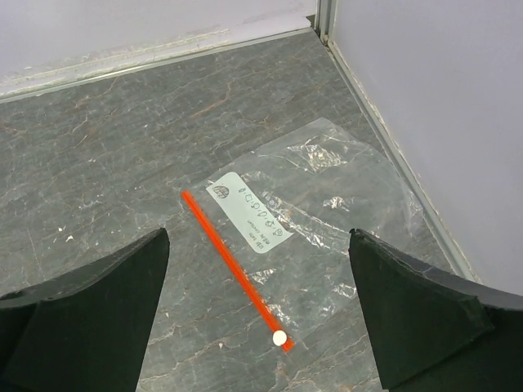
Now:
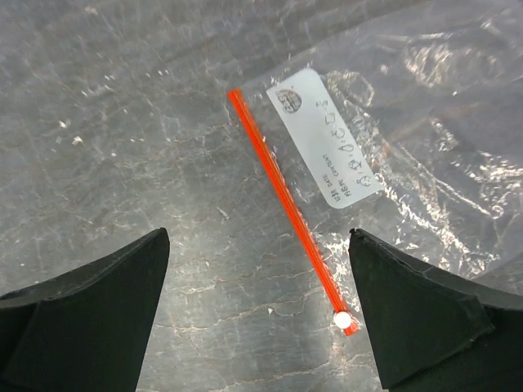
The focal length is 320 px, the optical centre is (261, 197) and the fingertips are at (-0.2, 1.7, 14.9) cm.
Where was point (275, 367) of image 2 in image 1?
out of view
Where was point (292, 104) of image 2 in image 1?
[223, 193]
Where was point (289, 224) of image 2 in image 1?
[229, 271]
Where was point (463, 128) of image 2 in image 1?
[334, 192]
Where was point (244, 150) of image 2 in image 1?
[193, 227]
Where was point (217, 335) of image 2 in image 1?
[176, 379]
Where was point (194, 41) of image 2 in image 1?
[159, 168]
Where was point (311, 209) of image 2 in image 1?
[244, 258]
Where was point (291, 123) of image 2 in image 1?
[224, 204]
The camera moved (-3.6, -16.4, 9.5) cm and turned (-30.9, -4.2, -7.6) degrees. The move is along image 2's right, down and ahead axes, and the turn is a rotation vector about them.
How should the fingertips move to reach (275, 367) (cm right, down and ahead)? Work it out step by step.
Match in image 1: out of view, so can't triangulate
Depth by eye ≈ 32.2 cm
Right of the camera ≈ 1.5 cm
Down from the camera ≈ 17.4 cm
From the fingertips = (right, down, depth) − fingertips = (1.5, 17.4, 32.2) − (-0.2, 1.7, 14.9) = (1.7, 15.7, 17.3) cm
Is that point where the fingertips would close? no
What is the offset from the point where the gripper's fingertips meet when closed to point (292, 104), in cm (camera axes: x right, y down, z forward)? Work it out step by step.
Match in image 1: (223, 193)
Lens distortion: small
Without the rotation = (223, 193) rotated by (30.9, 4.2, 7.6) degrees = (257, -3)
Parallax in y = -3 − 104 = -107 px
Pixels from centre = -3 − 197 = -200 px
Depth = (focal length × move down − pixels from centre × move ahead) ÷ parallax = (320 × (-16.4) − (-200) × 9.5) ÷ (-107) = (-5248 − (-1900)) ÷ (-107) = -3348 ÷ (-107) = 31.3 cm
Right of the camera = (x − centre x) × depth ÷ focal length = (292 − 261) × 31.3 ÷ 320 = 3.0 cm
Down from the camera = (y − centre y) × depth ÷ focal length = (104 − 197) × 31.3 ÷ 320 = -9.1 cm
From the fingertips = (right, down, depth) − fingertips = (3.0, -9.1, 31.3) − (-0.2, 1.7, 14.9) = (3.2, -10.8, 16.4) cm
Is that point where the fingertips would close? no
